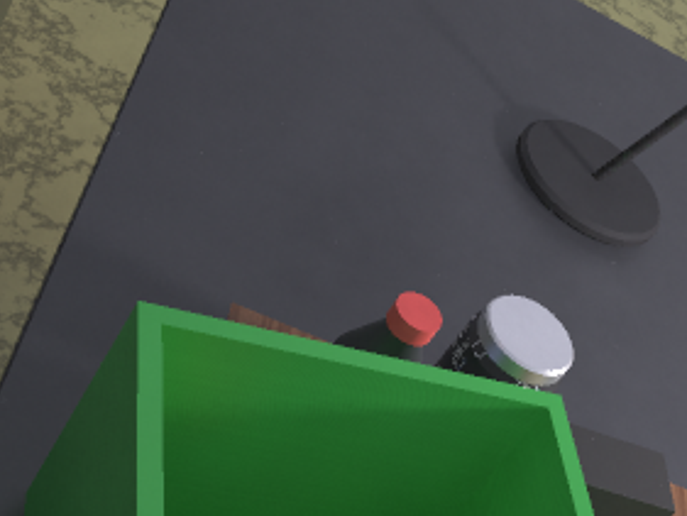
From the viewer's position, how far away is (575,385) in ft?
3.580

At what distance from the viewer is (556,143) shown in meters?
1.312

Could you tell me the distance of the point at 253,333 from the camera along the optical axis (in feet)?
2.343

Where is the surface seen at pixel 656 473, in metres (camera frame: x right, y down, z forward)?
(0.224, 0.156, 0.938)

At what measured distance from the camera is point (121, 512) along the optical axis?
0.628 m

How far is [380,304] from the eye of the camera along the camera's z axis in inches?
41.30

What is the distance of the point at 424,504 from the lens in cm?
83.8

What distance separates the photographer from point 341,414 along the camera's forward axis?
76.2cm

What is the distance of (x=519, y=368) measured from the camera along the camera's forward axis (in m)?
0.851

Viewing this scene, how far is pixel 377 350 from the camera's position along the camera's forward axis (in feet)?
2.559
